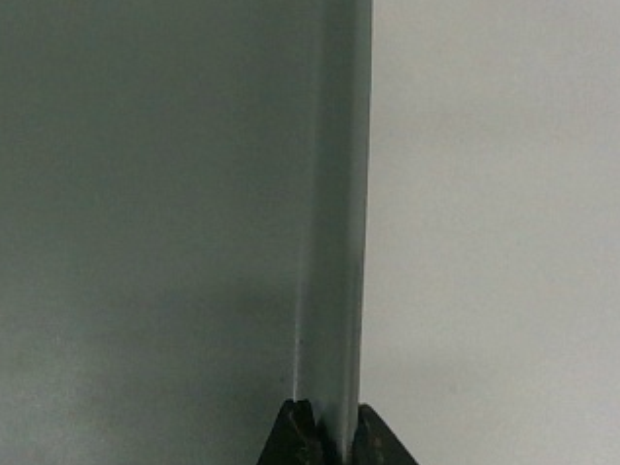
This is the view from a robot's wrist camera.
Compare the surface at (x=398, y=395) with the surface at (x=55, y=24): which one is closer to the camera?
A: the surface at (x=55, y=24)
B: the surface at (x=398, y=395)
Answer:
A: the surface at (x=55, y=24)
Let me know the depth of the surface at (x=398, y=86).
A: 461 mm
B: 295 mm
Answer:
B: 295 mm
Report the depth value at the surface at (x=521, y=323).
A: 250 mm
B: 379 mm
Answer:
A: 250 mm
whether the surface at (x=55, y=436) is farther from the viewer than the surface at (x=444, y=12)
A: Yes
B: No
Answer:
B: No
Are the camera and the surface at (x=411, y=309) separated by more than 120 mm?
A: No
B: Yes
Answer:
B: Yes
